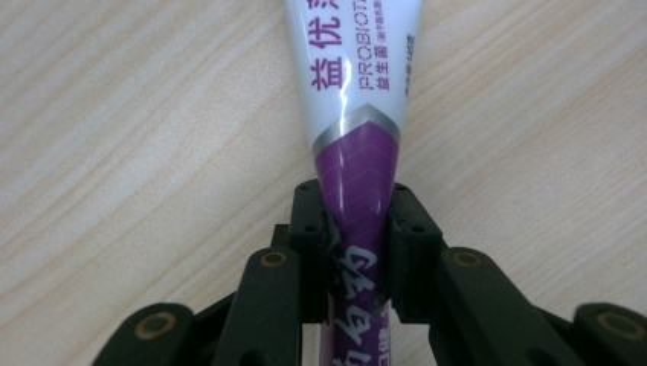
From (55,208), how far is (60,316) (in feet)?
0.129

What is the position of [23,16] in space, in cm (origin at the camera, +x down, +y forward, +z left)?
(-5.3, 10.5, 9.6)

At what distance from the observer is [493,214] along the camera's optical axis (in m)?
0.116

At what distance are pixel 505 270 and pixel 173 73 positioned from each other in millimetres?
133

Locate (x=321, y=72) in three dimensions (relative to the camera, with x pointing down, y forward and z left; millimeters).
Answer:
(-27, 80, 1)

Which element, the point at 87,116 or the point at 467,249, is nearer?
the point at 467,249

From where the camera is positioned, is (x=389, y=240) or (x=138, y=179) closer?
(x=389, y=240)

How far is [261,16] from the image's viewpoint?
107 mm

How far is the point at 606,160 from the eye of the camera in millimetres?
114

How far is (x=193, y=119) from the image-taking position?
0.110m

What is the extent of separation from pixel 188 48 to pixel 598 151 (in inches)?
5.65

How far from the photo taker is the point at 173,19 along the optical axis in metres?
0.106

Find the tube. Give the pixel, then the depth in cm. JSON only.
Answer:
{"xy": [359, 162], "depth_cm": 8.0}

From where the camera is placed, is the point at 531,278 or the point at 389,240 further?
the point at 531,278

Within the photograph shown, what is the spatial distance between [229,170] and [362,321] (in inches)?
2.53

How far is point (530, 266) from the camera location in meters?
0.118

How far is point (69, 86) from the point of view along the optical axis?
10.8 cm

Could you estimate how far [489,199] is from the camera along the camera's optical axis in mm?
115
